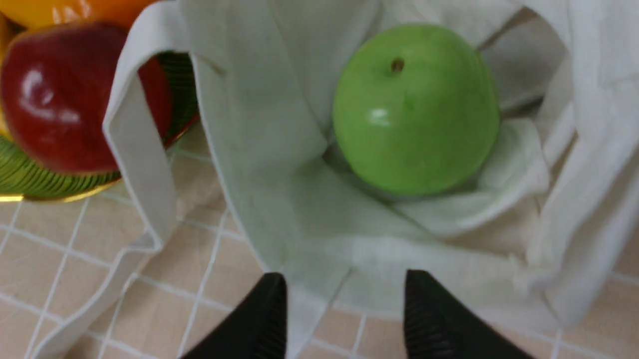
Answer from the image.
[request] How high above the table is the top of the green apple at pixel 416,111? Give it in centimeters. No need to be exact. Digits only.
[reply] 8
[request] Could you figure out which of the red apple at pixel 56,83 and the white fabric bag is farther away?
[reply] red apple
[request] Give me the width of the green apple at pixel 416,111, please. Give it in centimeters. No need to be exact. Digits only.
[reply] 8
